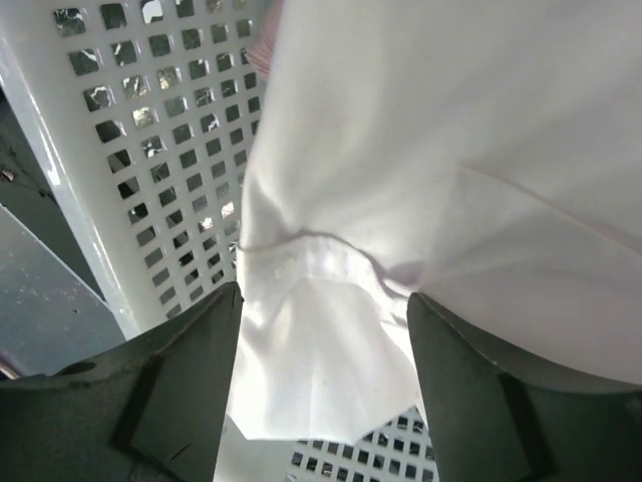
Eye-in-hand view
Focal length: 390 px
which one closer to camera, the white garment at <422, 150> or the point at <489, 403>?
The point at <489, 403>, by the look of it.

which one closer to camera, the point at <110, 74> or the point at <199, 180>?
The point at <110, 74>, by the look of it.

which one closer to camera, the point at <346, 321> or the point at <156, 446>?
The point at <156, 446>, by the look of it.

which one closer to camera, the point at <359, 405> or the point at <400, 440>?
The point at <359, 405>, by the look of it.

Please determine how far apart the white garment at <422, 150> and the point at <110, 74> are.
Straight line: 10.0 cm.

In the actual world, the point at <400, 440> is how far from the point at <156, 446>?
Just about 22.2 cm.

